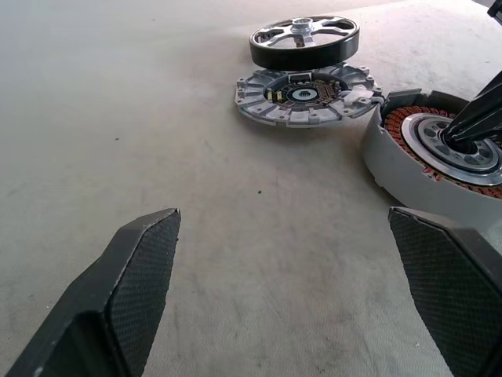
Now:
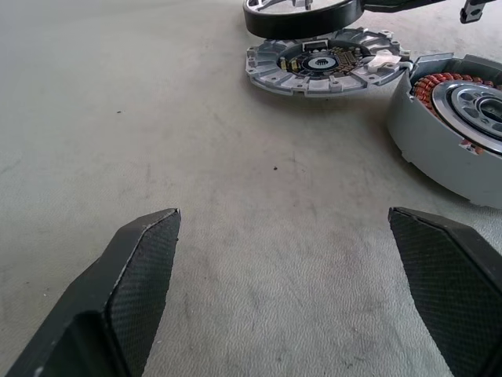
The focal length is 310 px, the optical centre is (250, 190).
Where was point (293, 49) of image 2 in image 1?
[280, 80]
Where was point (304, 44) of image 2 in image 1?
[290, 76]
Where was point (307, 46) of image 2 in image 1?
[292, 78]
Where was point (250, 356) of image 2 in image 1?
[233, 363]
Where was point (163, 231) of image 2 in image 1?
on the gripper
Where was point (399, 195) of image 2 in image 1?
[372, 216]
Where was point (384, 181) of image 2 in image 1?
[359, 204]
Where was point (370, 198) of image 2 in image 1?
[345, 219]
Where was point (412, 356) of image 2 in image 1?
[378, 361]
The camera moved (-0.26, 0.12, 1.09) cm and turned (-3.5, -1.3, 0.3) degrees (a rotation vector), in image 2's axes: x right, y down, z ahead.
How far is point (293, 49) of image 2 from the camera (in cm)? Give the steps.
In image 1: (280, 80)
Lens distortion: small
With the camera's turn undone = (280, 80) rotated by (3.5, 1.3, -0.3) degrees = (287, 58)
Parallax in y = 58 - 49 = 9 px, too small to triangulate
Depth ~ 15.8 cm
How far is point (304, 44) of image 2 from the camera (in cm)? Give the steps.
In image 1: (290, 76)
Lens distortion: small
With the camera's turn undone = (290, 76) rotated by (3.5, 1.3, -0.3) degrees = (298, 53)
Parallax in y = 53 - 44 = 9 px, too small to triangulate
Depth ~ 15.9 cm
